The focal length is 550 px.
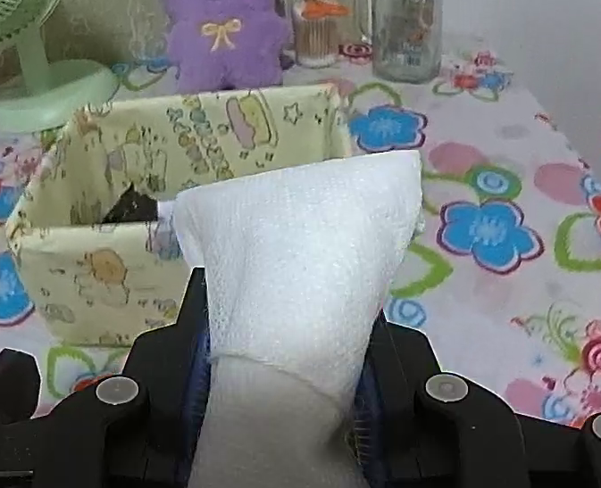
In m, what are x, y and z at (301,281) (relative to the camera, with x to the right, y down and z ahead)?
(0.000, 0.006, 0.094)

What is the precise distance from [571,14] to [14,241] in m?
0.760

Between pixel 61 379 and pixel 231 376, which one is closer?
pixel 231 376

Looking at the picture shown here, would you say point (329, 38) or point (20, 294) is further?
point (329, 38)

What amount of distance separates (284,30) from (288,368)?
0.562m

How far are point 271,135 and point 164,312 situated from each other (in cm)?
16.0

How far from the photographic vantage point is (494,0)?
2.187 feet

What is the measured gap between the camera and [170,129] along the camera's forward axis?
0.389 metres

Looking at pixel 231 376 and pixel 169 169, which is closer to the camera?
pixel 231 376

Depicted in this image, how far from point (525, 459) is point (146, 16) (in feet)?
2.361

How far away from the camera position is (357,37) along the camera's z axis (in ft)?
2.261

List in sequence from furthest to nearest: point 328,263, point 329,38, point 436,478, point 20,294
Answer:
point 329,38
point 20,294
point 328,263
point 436,478

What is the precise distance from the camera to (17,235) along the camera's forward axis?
0.872 feet

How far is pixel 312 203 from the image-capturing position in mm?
102

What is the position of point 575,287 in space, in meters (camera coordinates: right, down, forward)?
(0.187, 0.036, 0.344)

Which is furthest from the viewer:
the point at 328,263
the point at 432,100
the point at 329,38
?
the point at 329,38

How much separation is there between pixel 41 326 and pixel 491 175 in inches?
14.67

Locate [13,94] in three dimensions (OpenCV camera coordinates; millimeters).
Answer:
(-358, -175, 600)

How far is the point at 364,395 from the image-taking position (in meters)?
0.088

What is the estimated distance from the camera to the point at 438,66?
1.935 ft

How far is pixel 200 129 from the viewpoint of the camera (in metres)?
0.391

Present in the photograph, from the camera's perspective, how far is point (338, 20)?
61.7 centimetres

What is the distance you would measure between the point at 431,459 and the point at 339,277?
3.5 cm
